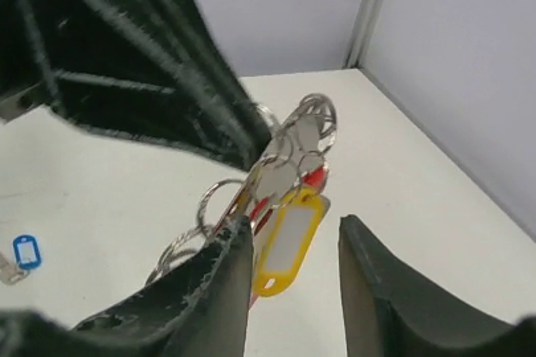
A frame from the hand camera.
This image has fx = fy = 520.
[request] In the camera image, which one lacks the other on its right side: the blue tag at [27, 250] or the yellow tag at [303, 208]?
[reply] The yellow tag.
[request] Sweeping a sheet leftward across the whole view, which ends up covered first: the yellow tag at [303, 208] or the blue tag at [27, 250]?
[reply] The yellow tag.
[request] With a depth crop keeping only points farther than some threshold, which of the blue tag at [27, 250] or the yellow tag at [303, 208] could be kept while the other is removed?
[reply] The blue tag.
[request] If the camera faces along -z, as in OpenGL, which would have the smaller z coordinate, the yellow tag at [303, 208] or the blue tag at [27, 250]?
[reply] The blue tag.
